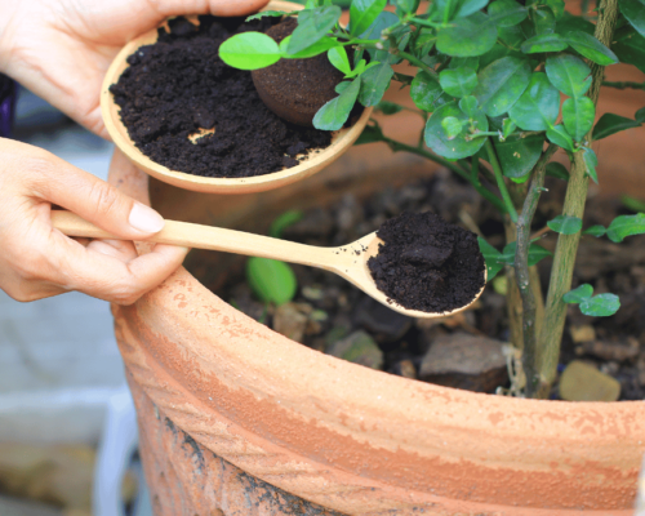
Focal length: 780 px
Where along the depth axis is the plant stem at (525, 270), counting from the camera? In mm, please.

344mm.

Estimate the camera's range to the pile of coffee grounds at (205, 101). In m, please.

0.42m.

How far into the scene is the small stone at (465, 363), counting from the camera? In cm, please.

42cm.

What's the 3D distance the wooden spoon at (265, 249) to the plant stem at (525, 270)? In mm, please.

118mm.

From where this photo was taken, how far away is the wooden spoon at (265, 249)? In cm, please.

36cm.

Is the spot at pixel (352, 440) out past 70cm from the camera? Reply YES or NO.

NO.

